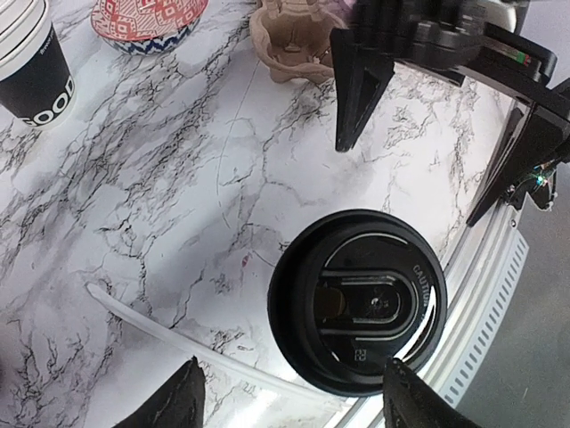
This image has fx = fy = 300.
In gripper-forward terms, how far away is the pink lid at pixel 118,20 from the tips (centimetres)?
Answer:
about 24.0 centimetres
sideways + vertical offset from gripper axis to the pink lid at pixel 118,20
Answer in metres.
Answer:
left: 0.186 metres and up: 0.183 metres
